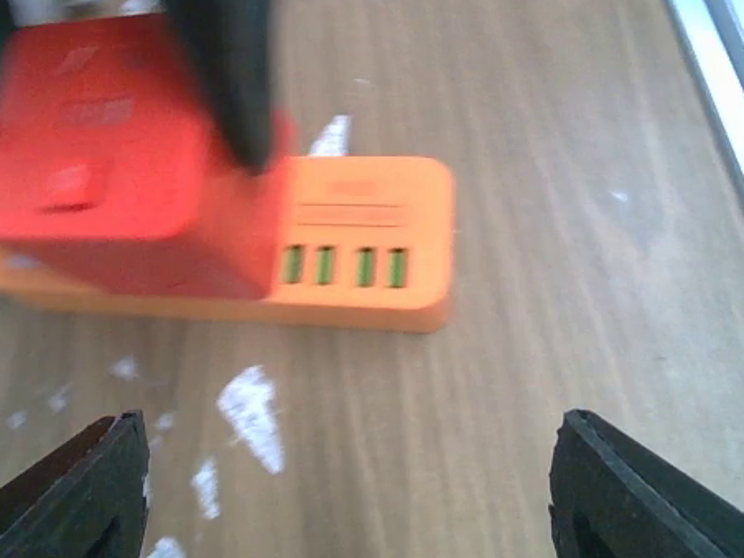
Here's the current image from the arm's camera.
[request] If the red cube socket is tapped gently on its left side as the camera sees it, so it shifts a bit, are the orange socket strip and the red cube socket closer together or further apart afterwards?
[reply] closer together
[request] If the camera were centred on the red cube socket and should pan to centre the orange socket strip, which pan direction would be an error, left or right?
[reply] left
